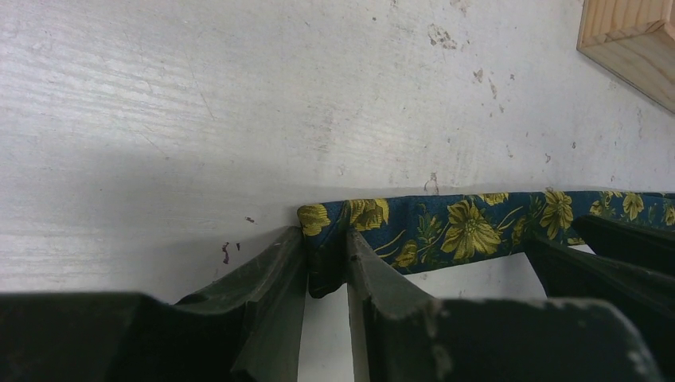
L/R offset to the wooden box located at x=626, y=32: 7.8 inches to the right
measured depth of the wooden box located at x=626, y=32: 8.9 inches
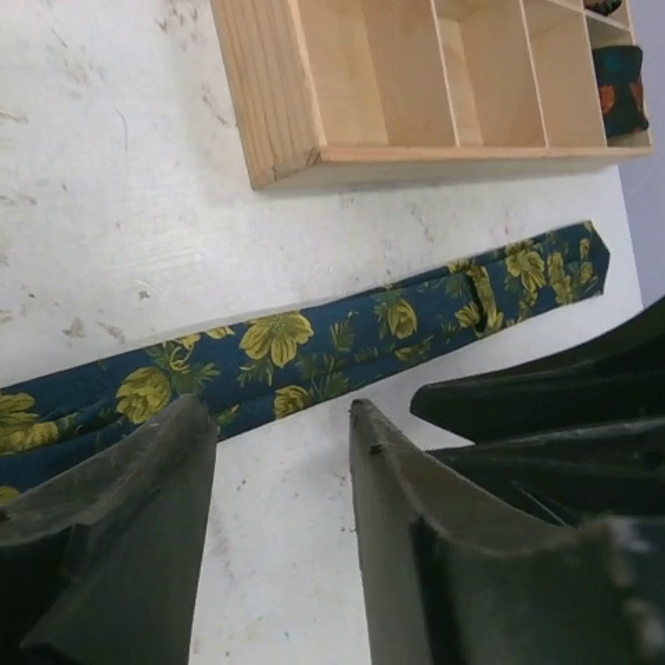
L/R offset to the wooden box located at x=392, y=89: 2.3 inches to the right
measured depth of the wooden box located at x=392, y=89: 13.9 inches
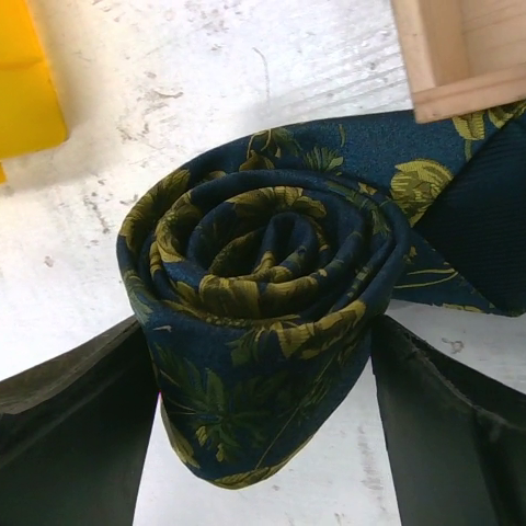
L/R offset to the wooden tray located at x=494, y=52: 2.5 inches to the right
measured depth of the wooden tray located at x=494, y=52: 5.2 inches
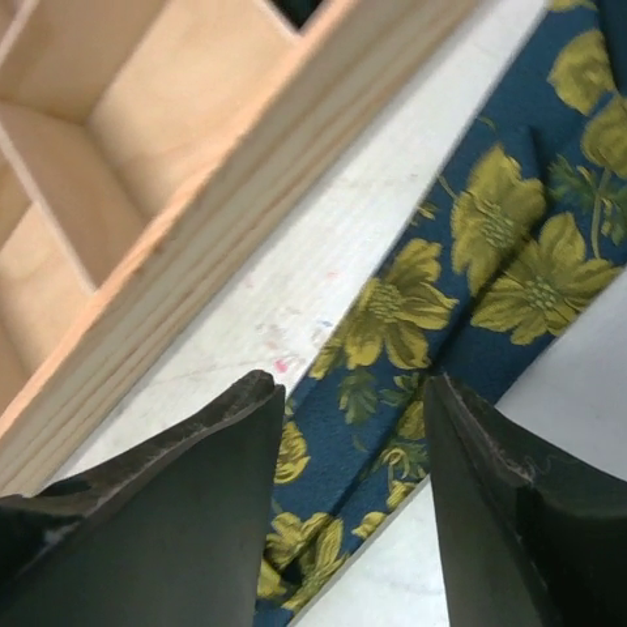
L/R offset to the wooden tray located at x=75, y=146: 4.8 inches to the left
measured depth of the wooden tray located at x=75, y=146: 9.7 inches
